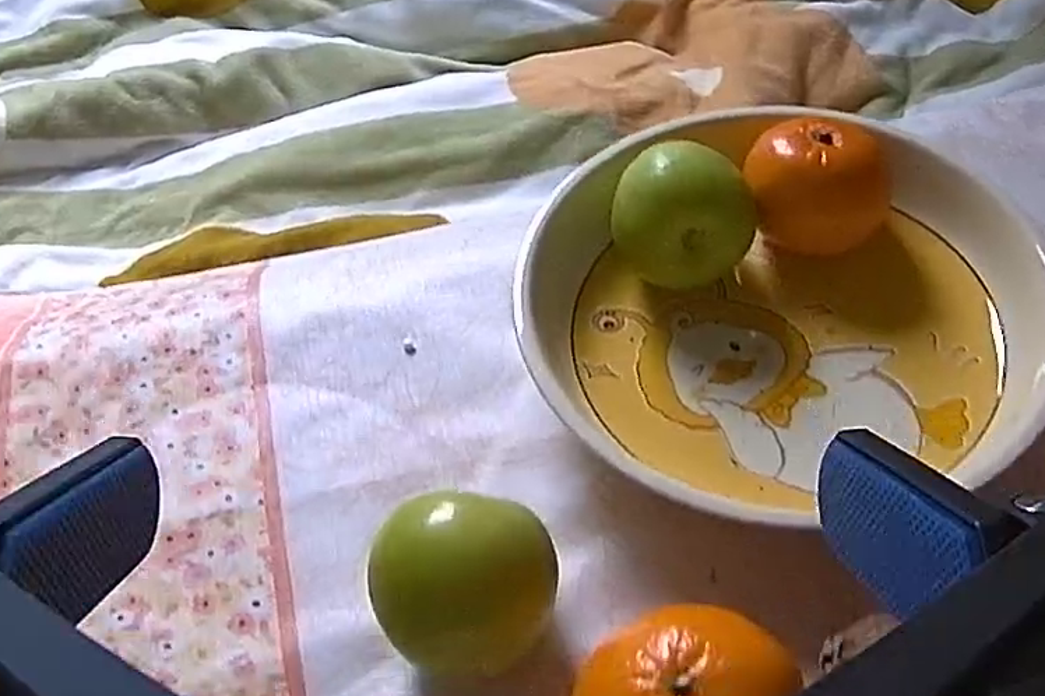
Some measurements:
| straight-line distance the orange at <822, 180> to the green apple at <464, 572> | 197 millimeters |
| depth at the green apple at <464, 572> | 270 millimeters |
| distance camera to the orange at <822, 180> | 372 millimeters |
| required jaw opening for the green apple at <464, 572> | 52 millimeters |
